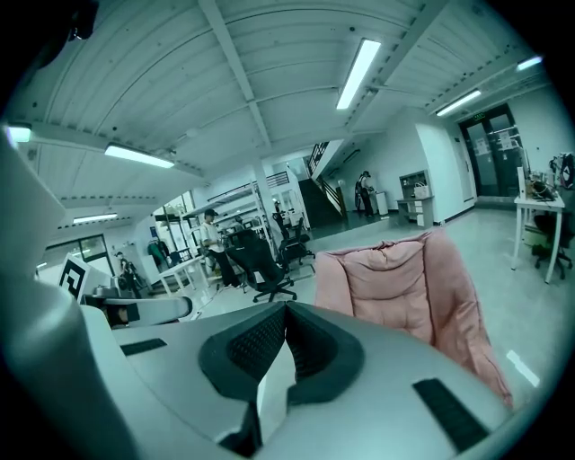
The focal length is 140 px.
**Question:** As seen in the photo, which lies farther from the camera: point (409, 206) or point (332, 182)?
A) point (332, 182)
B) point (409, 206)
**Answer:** A) point (332, 182)

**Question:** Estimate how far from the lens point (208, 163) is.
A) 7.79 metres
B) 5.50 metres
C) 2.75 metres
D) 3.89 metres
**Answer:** C) 2.75 metres

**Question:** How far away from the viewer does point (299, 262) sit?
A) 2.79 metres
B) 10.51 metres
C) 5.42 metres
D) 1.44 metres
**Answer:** A) 2.79 metres

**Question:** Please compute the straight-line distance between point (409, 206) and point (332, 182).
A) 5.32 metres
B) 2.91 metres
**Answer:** B) 2.91 metres

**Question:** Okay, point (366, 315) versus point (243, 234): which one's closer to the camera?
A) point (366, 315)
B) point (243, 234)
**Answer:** A) point (366, 315)

